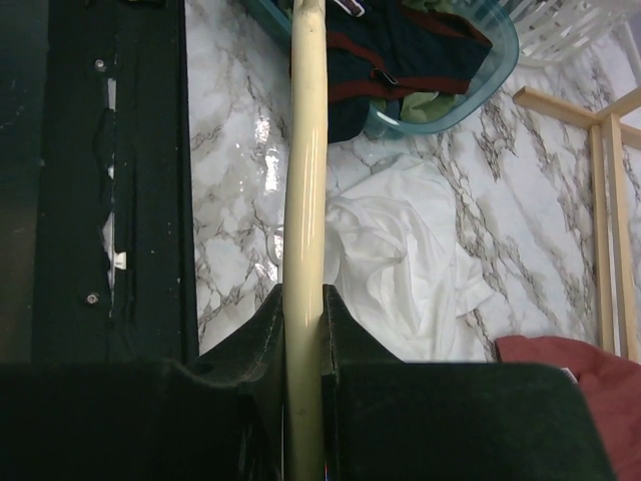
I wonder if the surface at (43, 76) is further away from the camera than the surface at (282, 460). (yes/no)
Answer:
Yes.
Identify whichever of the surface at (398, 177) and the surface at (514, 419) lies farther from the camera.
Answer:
The surface at (398, 177).
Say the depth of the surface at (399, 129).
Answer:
393 mm.
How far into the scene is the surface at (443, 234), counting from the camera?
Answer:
431 mm.
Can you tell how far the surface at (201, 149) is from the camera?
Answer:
413 mm.
